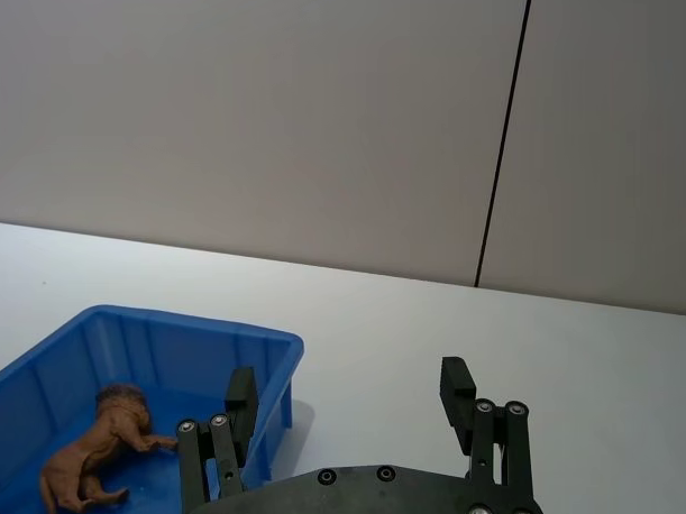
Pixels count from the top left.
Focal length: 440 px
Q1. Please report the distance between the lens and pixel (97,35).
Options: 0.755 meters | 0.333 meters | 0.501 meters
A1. 0.501 meters

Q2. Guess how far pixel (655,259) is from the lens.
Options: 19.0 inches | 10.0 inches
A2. 19.0 inches

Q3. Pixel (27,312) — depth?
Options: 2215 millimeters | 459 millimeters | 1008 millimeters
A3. 459 millimeters

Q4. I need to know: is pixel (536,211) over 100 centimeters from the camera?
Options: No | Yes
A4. No

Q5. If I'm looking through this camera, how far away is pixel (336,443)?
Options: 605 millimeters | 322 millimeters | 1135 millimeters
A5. 322 millimeters

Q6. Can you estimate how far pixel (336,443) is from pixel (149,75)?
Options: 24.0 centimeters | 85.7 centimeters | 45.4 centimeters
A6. 45.4 centimeters

